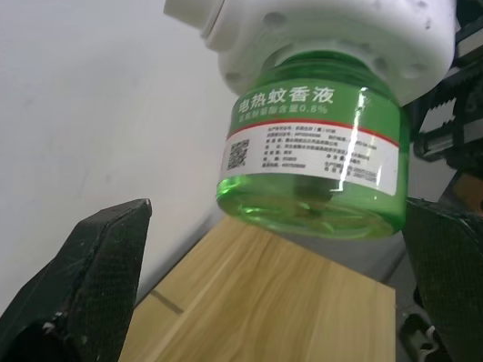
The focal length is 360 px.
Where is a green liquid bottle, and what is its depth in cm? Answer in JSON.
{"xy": [315, 162], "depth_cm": 6.9}
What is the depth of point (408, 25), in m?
0.07
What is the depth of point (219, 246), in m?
0.53
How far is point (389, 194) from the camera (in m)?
0.07
